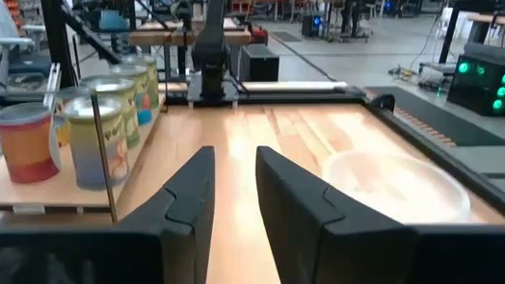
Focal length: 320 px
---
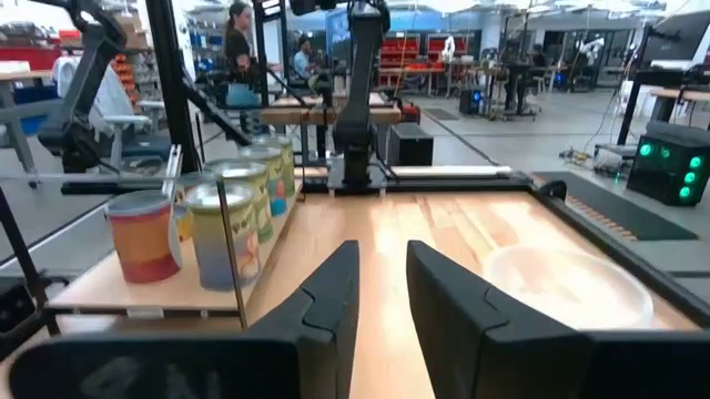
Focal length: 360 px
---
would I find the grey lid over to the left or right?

left

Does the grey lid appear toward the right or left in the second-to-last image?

left

